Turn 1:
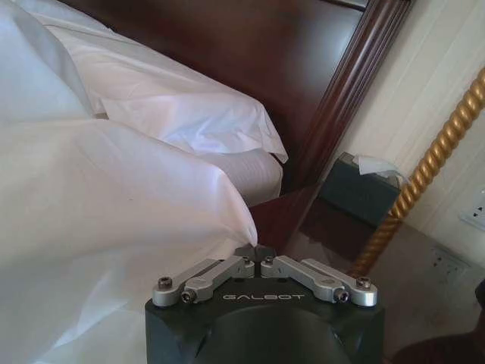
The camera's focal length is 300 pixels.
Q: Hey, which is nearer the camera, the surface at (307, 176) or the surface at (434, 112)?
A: The surface at (434, 112).
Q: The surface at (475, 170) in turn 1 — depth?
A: 623 mm.
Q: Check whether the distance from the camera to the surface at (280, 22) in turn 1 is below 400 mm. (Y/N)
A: N.
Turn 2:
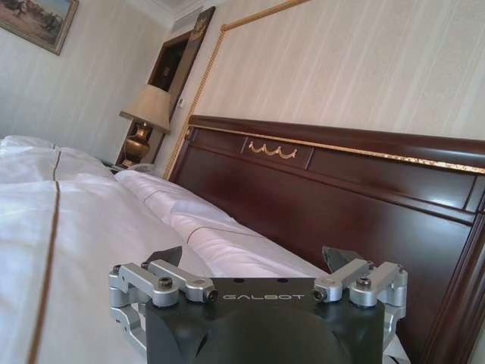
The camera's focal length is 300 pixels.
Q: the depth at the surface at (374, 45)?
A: 1222 mm.
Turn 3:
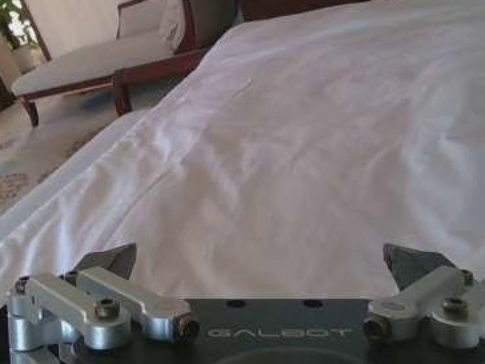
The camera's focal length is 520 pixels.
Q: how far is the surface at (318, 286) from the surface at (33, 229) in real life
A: 542 mm.
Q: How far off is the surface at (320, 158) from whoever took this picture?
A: 760 mm.
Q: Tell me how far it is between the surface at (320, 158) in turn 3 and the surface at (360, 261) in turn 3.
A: 236 mm.
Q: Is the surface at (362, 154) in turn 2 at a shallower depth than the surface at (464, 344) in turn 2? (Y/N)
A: N.
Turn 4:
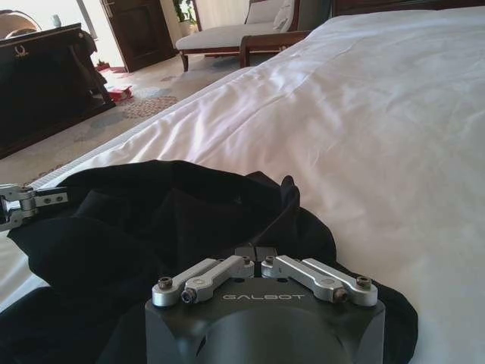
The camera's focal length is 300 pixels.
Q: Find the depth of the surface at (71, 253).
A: 252 mm.
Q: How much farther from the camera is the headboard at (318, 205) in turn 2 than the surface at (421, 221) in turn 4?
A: 842 mm.
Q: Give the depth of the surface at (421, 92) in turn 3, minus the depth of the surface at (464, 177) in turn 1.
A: 182 mm.
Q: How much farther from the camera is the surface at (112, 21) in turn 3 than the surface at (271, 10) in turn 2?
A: 2173 mm.
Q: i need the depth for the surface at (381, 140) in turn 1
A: 710 mm.
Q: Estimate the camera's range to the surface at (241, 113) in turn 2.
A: 1824 mm.
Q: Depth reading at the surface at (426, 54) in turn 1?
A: 625 mm.
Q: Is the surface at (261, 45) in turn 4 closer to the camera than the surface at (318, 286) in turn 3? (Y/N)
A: N.
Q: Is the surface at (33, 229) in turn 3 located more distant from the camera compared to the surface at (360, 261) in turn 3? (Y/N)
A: Y.
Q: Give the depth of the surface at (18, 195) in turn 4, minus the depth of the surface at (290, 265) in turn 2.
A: -580 mm.
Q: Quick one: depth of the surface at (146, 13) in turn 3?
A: 3824 mm.
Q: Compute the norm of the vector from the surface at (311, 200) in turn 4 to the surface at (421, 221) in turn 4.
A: 121 mm.
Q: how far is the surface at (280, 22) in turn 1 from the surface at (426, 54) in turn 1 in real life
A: 342 mm.
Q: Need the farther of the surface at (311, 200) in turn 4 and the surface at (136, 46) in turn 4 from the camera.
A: The surface at (136, 46) in turn 4.
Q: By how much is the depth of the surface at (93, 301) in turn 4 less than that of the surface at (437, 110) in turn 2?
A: 701 mm.
